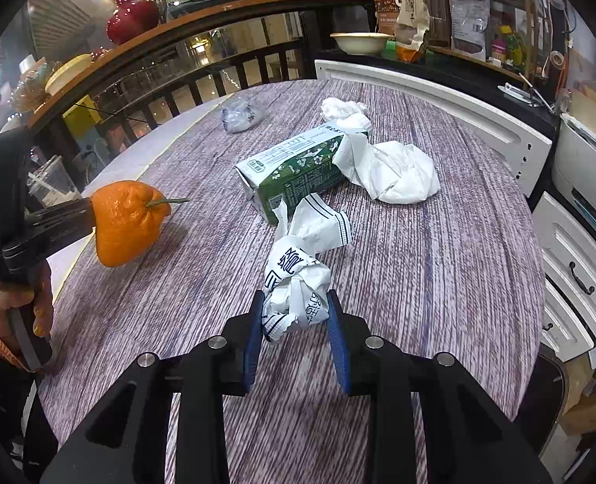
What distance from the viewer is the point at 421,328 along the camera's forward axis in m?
0.13

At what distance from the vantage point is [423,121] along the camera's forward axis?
11.17 inches

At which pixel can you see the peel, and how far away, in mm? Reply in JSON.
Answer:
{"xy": [126, 221], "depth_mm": 149}

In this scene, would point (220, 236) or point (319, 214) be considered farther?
point (220, 236)

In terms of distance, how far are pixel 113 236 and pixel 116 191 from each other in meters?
0.04

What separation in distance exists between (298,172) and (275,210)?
0.174 feet

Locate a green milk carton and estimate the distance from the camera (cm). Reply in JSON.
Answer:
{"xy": [296, 170], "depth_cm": 17.6}

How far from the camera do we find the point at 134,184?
161 mm

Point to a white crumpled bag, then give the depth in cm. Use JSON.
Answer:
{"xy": [394, 170], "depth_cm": 18.5}

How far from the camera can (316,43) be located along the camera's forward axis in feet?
3.24

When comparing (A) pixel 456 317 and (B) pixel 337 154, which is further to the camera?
(B) pixel 337 154

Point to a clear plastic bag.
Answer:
(239, 115)

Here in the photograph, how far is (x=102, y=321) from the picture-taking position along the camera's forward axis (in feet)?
0.55

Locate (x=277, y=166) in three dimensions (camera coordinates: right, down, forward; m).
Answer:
(-0.015, -0.056, 0.172)

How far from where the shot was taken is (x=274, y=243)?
12.3 centimetres

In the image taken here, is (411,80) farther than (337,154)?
Yes

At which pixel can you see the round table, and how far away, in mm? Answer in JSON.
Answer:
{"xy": [433, 260], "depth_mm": 155}

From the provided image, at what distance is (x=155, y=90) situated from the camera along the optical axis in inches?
35.56

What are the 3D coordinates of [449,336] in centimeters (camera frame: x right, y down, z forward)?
(9.5, 5.9, 12.0)

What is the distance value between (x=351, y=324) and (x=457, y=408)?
5.4 centimetres

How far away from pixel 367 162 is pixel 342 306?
0.12m

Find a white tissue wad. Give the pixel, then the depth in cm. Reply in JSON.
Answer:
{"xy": [341, 107], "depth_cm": 26.3}

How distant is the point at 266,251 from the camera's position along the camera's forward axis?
186 millimetres
